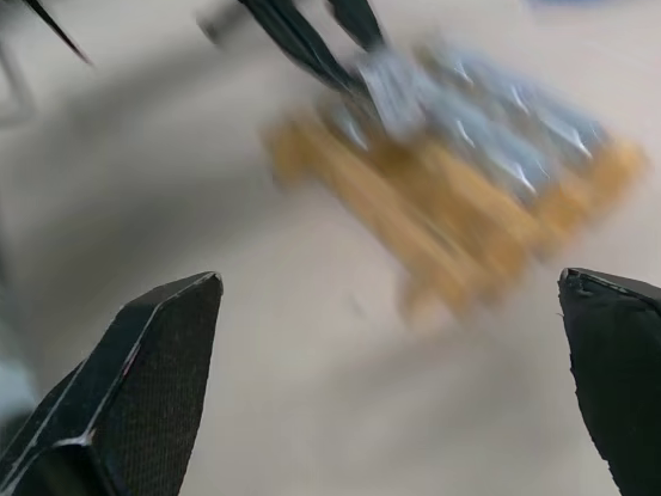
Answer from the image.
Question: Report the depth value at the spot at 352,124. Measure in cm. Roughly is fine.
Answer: roughly 31 cm

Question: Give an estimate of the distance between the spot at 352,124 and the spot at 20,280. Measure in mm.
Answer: roughly 253 mm

